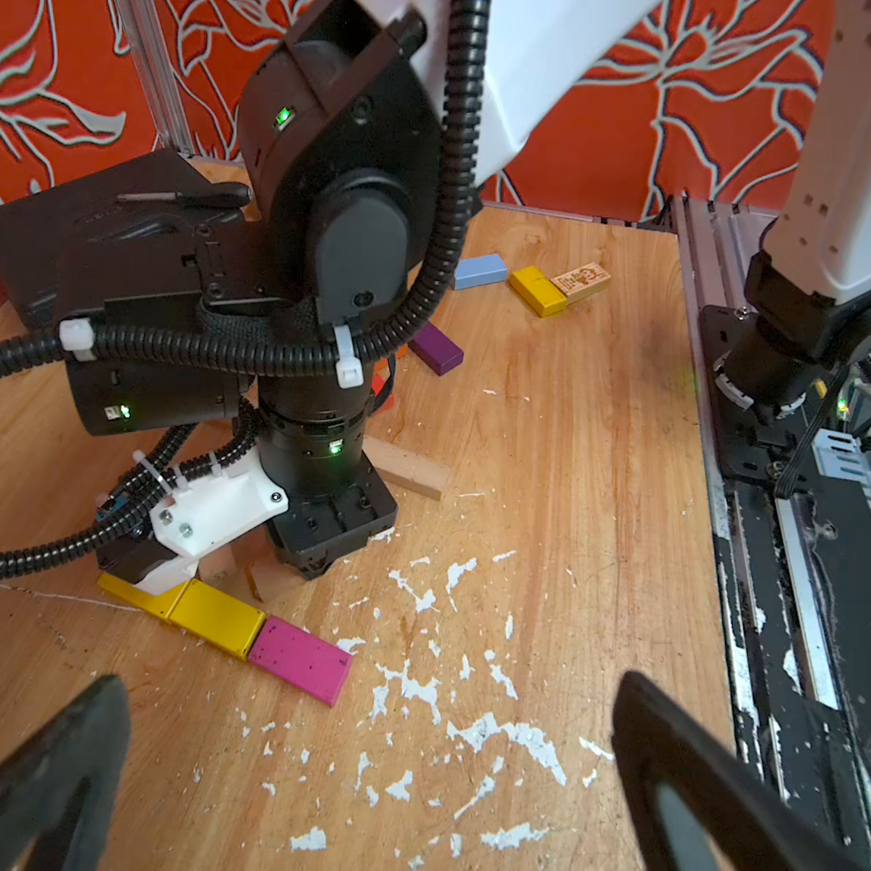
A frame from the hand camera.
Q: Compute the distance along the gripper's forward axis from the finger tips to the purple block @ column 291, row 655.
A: 15.3 cm.
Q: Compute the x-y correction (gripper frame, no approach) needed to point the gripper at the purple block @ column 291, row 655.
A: Left by 5.0 cm; down by 17.8 cm.
